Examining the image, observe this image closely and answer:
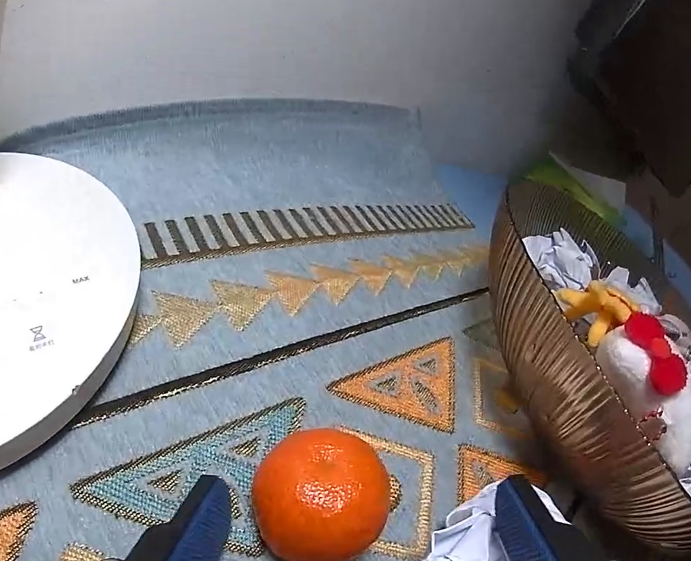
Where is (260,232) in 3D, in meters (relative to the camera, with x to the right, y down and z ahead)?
(-0.046, -0.027, 0.235)

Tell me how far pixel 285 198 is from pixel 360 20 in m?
0.14

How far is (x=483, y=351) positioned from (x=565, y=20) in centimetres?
37.1

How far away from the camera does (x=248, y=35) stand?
230 mm

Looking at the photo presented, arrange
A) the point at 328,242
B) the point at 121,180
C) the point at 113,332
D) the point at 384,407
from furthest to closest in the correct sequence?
the point at 328,242, the point at 121,180, the point at 384,407, the point at 113,332

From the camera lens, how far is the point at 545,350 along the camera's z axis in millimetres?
153

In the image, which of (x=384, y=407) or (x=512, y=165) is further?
(x=512, y=165)

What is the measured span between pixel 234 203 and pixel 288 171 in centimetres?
5.7

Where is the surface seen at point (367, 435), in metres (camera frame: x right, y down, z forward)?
(0.009, 0.061, 0.167)

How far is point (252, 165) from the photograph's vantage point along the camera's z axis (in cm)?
27.2

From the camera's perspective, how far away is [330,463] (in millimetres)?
115

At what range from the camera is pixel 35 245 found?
0.14m

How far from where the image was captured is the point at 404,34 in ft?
0.96

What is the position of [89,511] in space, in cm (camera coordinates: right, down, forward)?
(-7.7, 6.4, 10.1)

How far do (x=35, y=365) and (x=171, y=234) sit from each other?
105 mm

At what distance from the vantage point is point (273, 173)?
0.914 ft

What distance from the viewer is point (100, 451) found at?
116 mm

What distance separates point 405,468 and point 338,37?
0.864 feet

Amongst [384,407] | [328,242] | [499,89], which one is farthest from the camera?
[499,89]

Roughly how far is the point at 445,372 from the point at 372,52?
0.756ft

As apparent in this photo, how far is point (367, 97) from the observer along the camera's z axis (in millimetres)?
324

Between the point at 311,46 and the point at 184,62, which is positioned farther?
the point at 311,46

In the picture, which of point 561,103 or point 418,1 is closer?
point 418,1
